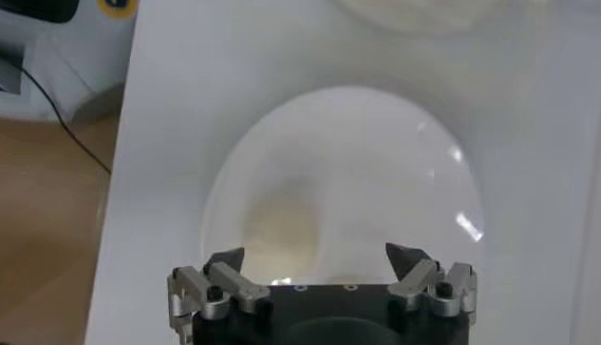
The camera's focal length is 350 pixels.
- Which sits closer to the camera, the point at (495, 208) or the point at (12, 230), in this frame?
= point at (495, 208)
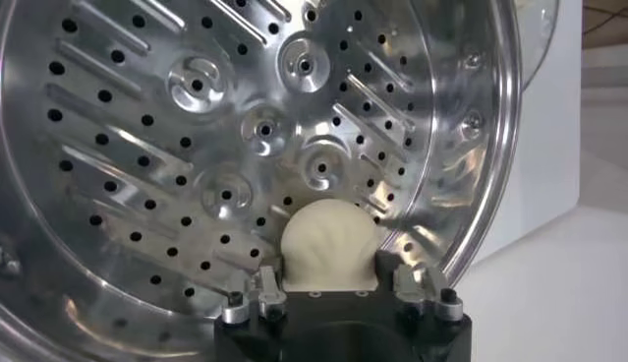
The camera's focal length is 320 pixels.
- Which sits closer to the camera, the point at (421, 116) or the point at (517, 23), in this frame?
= point at (517, 23)
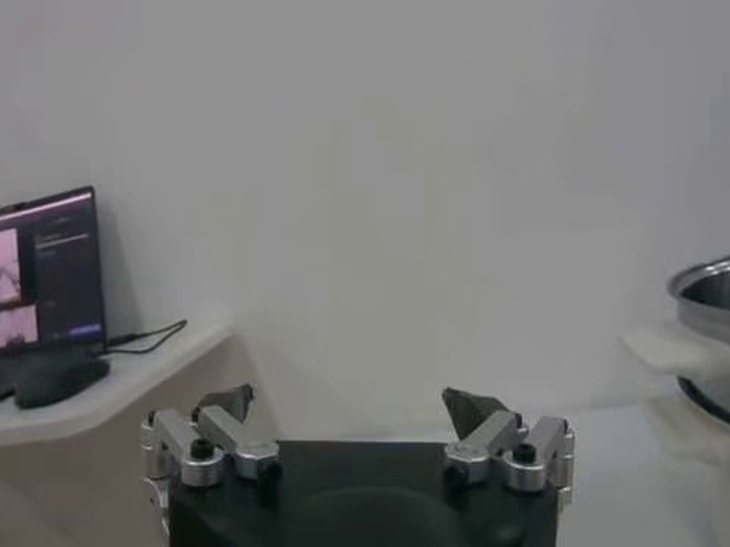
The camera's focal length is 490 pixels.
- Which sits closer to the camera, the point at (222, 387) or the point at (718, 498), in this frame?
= point at (718, 498)
